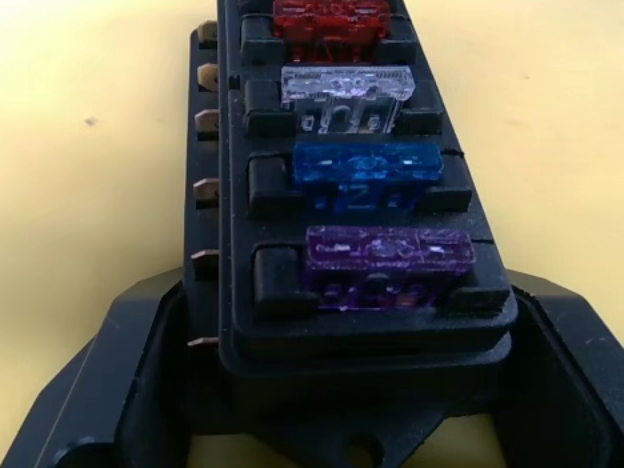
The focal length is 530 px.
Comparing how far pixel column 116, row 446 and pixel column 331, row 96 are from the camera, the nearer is pixel column 116, row 446.
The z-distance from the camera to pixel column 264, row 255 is 0.07 m.
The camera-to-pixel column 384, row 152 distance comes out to 0.08 m.
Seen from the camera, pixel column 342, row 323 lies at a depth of 0.07 m.
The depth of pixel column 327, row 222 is 0.08 m.
